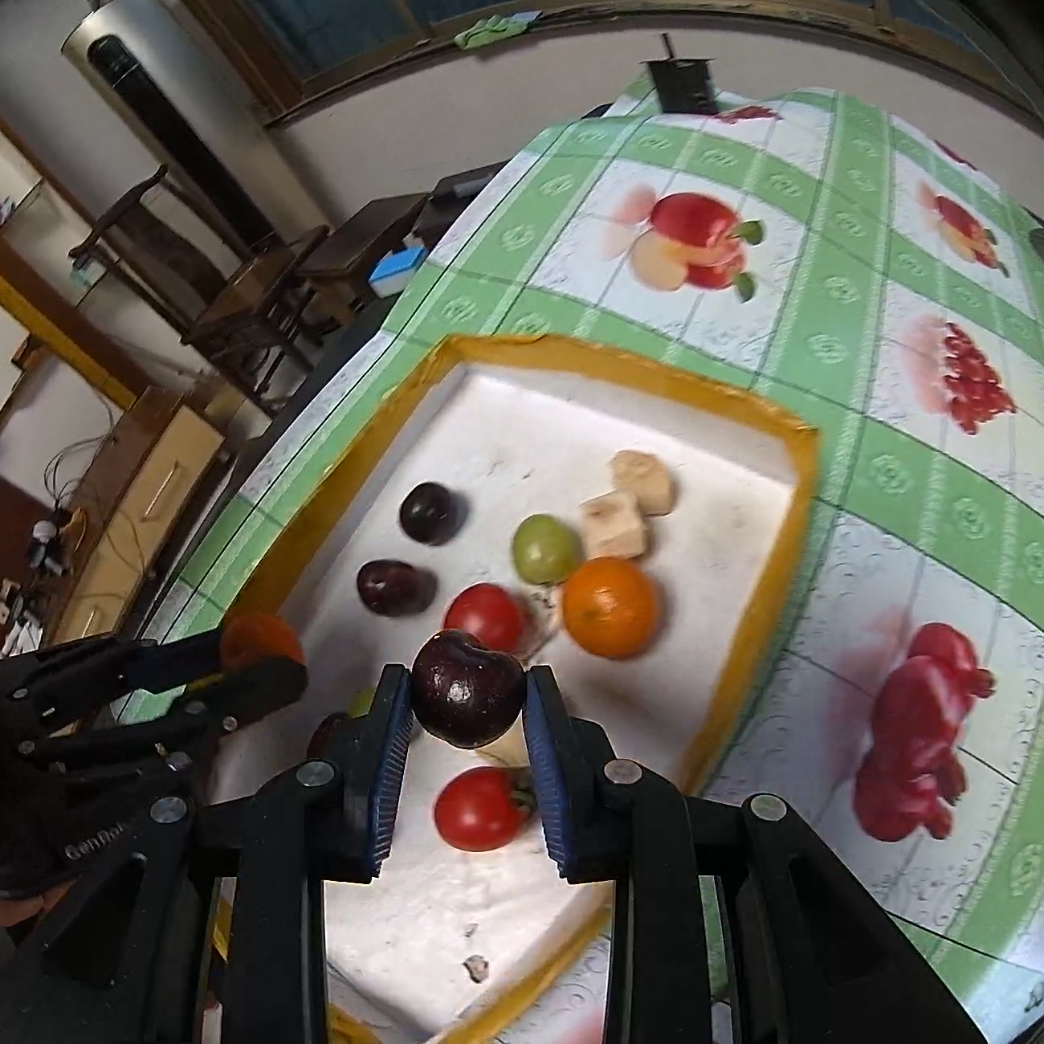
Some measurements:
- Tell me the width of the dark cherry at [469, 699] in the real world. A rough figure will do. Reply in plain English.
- The width across the dark cherry at [469, 699] works out to 0.03 m.
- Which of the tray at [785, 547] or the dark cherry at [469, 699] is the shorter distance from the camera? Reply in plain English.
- For the tray at [785, 547] versus the dark cherry at [469, 699], closer to the camera is the dark cherry.
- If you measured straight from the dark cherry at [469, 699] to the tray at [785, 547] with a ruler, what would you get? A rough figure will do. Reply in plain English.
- The distance separating the dark cherry at [469, 699] and the tray at [785, 547] is roughly 0.12 m.
